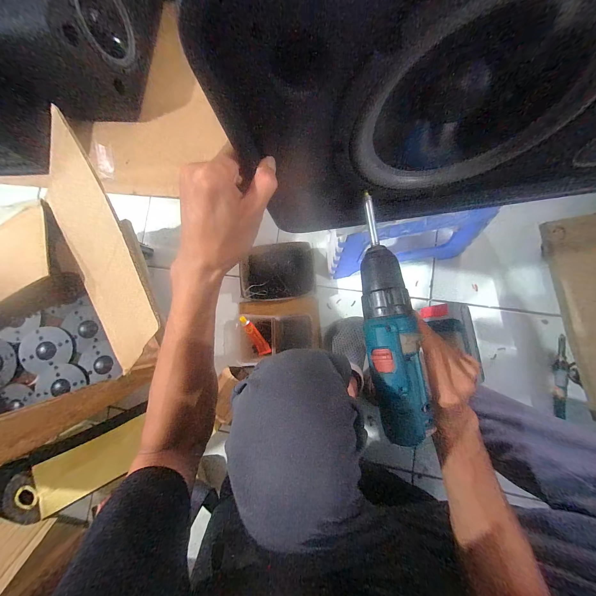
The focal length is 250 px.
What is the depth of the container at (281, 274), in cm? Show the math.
Edge pixels: (239, 271), (314, 271)
Real size ≈ 19.1 cm
Size in the image = 314 - 239 = 75 px
Distance from the camera = focal length * real size / size in the image = 250 * 19.1 / 75 = 63.7 cm
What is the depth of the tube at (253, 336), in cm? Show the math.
Edge pixels: (243, 315), (266, 355)
Real size ≈ 11.2 cm
Size in the image = sqrt((266 - 243)^2 + (355 - 315)^2) = 46 px
Distance from the camera = focal length * real size / size in the image = 250 * 11.2 / 46 = 60.9 cm
